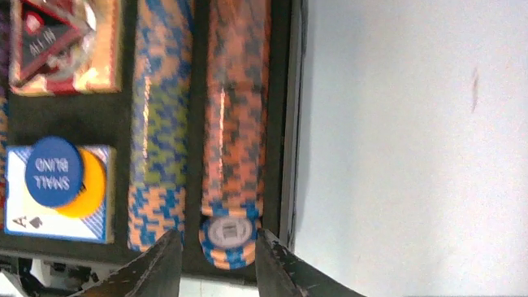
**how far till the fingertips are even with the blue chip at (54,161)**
9 centimeters

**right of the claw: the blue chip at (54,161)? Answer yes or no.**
no

